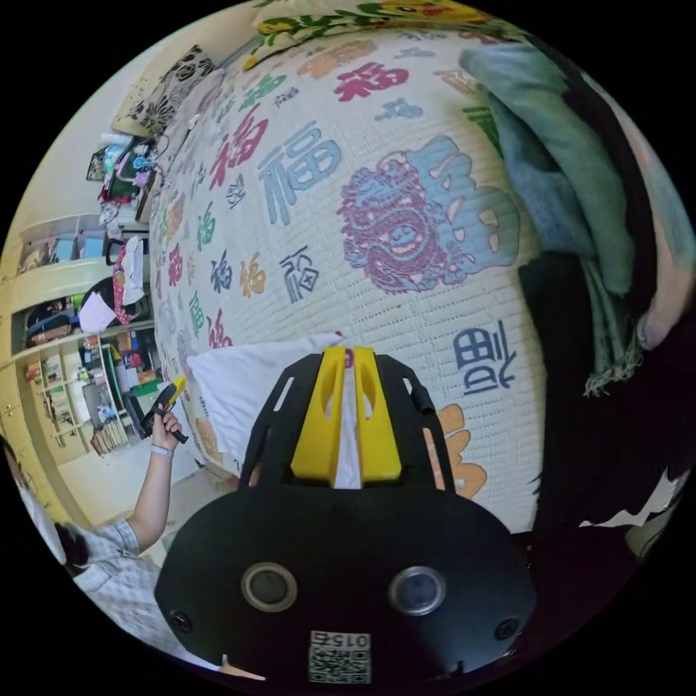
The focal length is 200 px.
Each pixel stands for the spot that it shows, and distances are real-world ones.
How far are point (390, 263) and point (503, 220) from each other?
0.392ft

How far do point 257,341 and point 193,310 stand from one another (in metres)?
0.268

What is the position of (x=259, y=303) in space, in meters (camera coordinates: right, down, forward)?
(-0.132, -0.071, 0.275)

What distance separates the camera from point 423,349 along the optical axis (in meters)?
0.187

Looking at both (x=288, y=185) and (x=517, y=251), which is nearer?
(x=517, y=251)

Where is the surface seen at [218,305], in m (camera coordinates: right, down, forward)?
(-0.245, -0.087, 0.330)

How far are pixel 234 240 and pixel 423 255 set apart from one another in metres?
0.297

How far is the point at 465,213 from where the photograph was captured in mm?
143

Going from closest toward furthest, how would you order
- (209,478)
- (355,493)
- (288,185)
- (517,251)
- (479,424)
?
(355,493) → (517,251) → (479,424) → (288,185) → (209,478)

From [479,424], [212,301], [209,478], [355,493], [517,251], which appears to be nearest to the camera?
[355,493]

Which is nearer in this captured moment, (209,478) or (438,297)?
(438,297)

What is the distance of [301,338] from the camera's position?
0.251m

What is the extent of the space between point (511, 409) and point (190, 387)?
741 mm

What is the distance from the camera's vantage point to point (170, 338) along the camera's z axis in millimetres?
533

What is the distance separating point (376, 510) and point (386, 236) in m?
0.206

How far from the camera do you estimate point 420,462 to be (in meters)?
0.059

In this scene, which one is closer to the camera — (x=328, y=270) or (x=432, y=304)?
(x=432, y=304)

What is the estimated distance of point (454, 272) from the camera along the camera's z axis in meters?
0.160

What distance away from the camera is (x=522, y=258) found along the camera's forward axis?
0.132 metres

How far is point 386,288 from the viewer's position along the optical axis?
0.191 m

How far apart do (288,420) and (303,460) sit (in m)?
0.018

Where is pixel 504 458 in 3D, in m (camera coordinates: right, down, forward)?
(0.173, 0.118, 0.168)

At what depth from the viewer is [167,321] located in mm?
531
